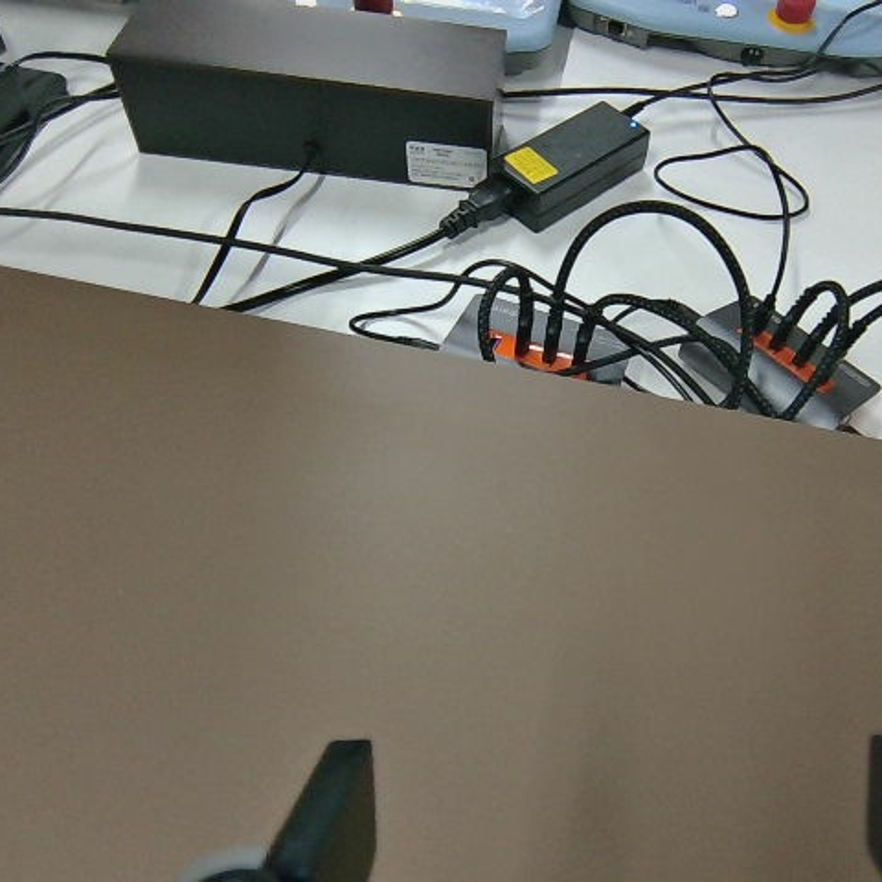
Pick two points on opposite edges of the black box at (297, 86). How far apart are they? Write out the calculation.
Real span: about 21.5 cm
Endpoints: (113, 65), (498, 109)
Apparent span = sqrt((498 - 113)^2 + (109 - 65)^2) = 388 px
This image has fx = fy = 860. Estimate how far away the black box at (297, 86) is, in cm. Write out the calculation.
Distance = focal length * real span / apparent span = 860 * 21.5 / 388 = 47.7 cm
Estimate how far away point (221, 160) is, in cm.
52.3
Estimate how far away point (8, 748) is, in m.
0.259
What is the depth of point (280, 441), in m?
0.339
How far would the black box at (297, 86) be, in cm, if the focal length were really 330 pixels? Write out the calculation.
Distance = focal length * real span / apparent span = 330 * 21.5 / 388 = 18.3 cm
